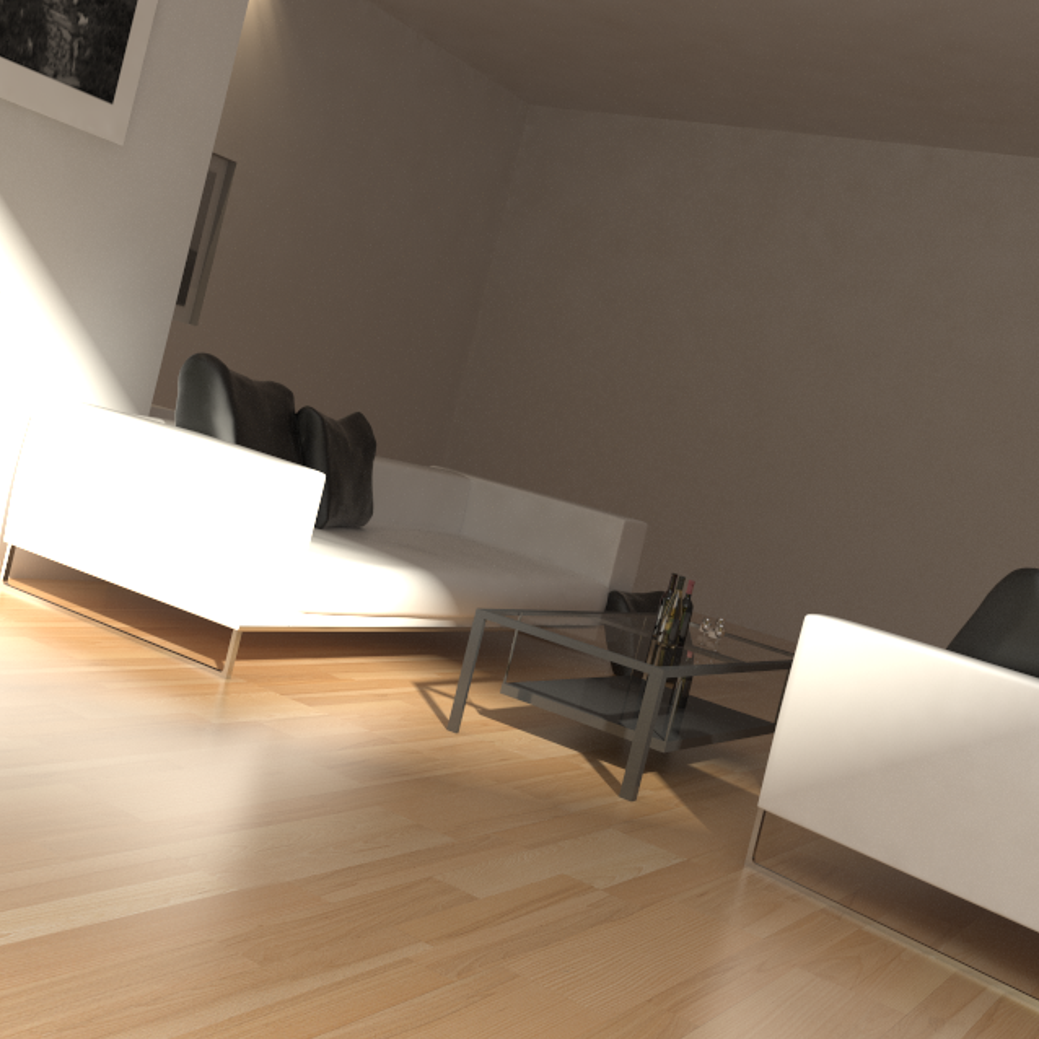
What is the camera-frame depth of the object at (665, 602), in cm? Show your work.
Edge pixels: (670, 576), (660, 637)
Physical size parallel to the image plane ≈ 23.1 cm
Apparent size = √((670 − 660)² + (637 − 576)²) = 62 px
Focal length ≈ 1440 px
Depth = focal length × physical size ÷ apparent size = 1440 × 23.1 ÷ 62 = 536.5 cm
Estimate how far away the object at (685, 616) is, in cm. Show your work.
Edge pixels: (692, 580), (679, 645)
Physical size parallel to the image plane ≈ 24.1 cm
Apparent size = √((692 − 679)² + (645 − 580)²) = 66 px
Depth = focal length × physical size ÷ apparent size = 1440 × 24.1 ÷ 66 = 525.8 cm
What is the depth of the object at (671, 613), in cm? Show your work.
Edge pixels: (679, 574), (663, 644)
Physical size parallel to the image plane ≈ 25.7 cm
Apparent size = √((679 − 663)² + (644 − 574)²) = 72 px
Depth = focal length × physical size ÷ apparent size = 1440 × 25.7 ÷ 72 = 514.0 cm
